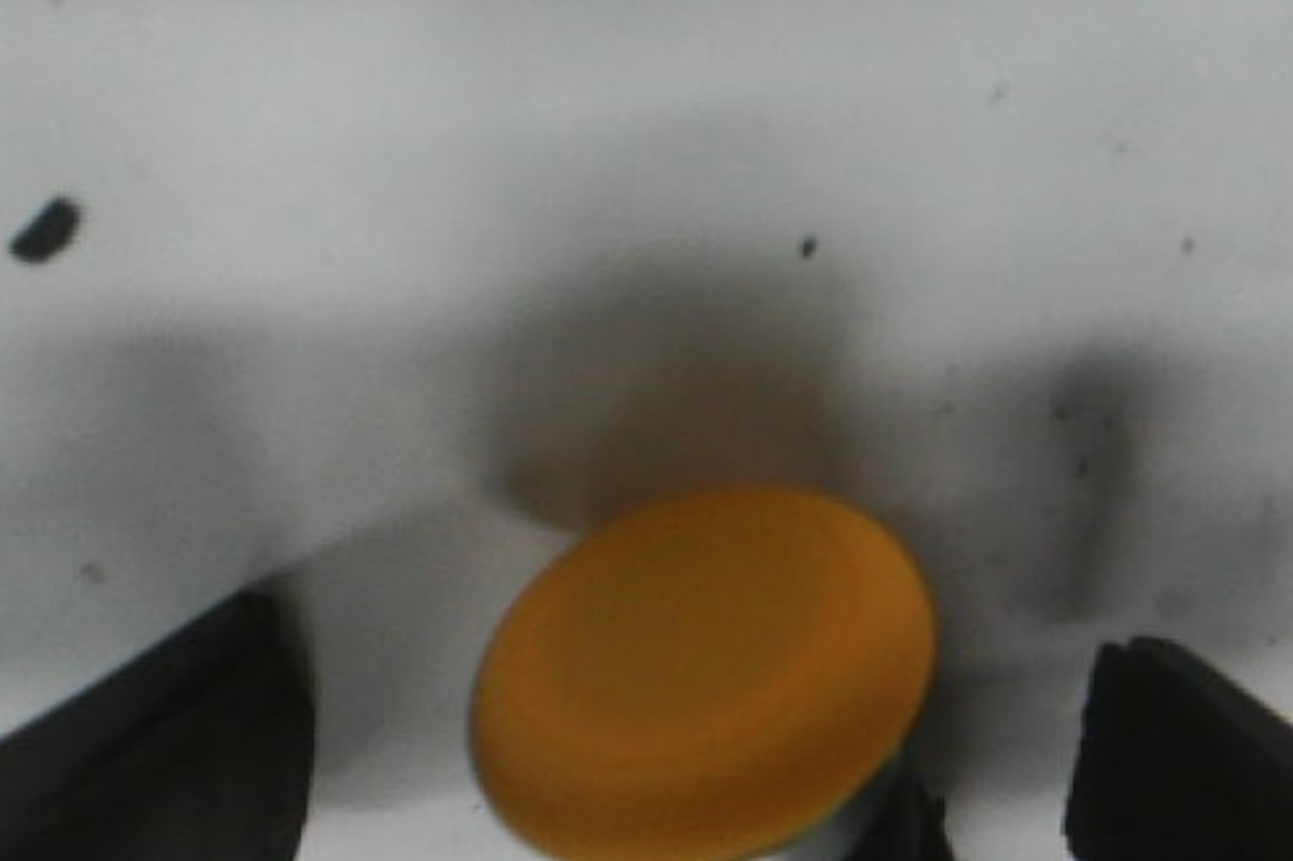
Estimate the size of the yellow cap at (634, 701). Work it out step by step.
True span: about 3.8 cm
Edge pixels: (474, 755), (928, 603)
Span in the image = sqrt((928 - 474)^2 + (755 - 603)^2) = 479 px
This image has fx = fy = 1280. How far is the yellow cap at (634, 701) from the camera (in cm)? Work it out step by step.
Distance from the camera = focal length * true span / span in the image = 1280 * 3.8 / 479 = 10.2 cm
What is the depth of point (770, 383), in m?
0.113
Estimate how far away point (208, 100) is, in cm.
9.7
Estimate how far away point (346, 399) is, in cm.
10.9
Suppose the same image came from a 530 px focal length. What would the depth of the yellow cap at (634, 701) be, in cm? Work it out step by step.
Distance from the camera = focal length * true span / span in the image = 530 * 3.8 / 479 = 4.2 cm
